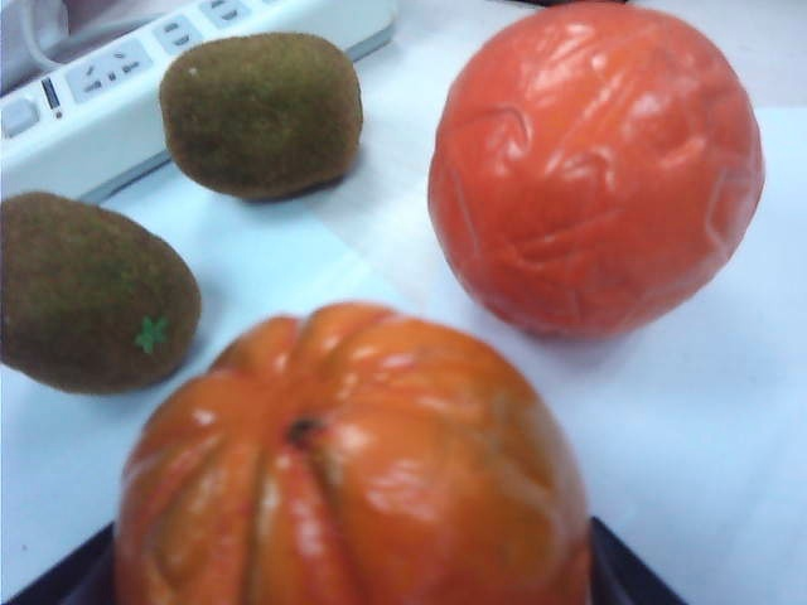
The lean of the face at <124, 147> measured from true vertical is 0 degrees.
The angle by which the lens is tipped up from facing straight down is 39 degrees.
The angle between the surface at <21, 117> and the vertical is 87 degrees.
